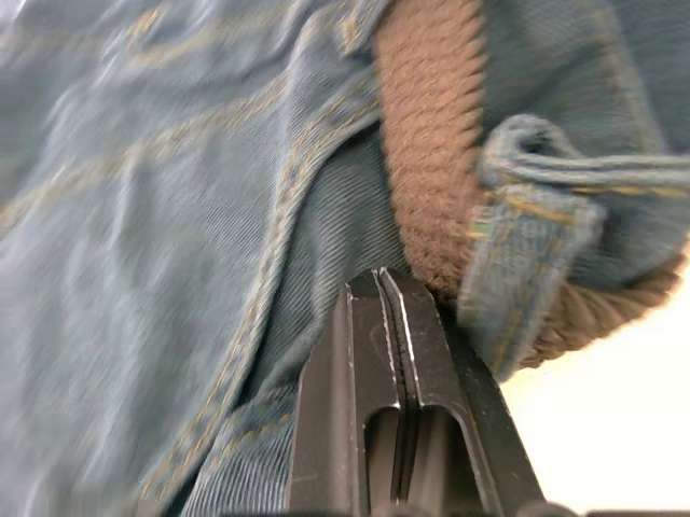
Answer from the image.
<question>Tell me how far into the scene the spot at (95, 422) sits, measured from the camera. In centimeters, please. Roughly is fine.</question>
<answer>11 centimeters</answer>
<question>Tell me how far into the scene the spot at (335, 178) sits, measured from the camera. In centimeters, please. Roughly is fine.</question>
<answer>10 centimeters</answer>
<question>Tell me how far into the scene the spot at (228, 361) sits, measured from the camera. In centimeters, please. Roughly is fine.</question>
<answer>10 centimeters</answer>
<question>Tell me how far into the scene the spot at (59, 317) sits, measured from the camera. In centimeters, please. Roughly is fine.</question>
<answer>12 centimeters</answer>
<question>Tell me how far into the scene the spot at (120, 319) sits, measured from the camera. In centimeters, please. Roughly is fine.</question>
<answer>11 centimeters</answer>
